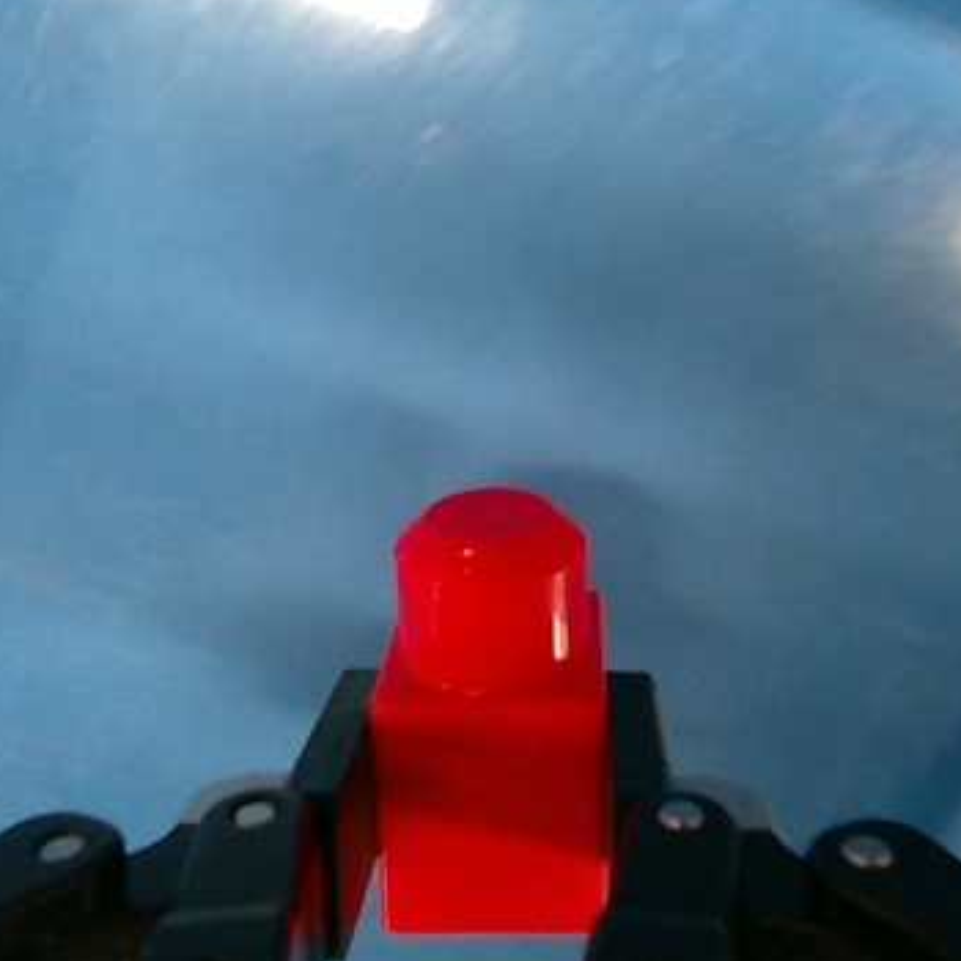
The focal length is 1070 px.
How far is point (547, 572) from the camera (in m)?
0.137
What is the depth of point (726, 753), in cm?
19.3
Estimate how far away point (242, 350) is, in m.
0.169
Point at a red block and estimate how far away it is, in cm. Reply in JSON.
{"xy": [487, 712], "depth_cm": 13.5}
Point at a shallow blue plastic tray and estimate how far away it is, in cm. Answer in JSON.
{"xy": [251, 130], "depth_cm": 16.0}
